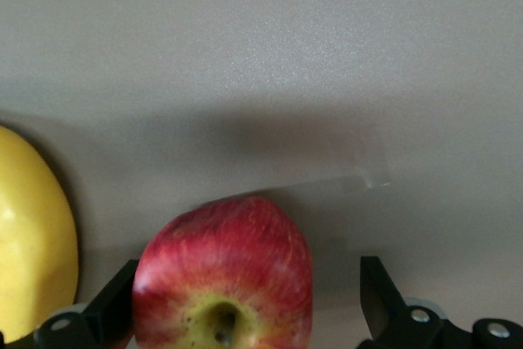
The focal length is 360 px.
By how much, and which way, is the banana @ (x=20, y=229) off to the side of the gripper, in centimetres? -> 9.9cm left
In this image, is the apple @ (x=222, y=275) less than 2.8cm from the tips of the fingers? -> no
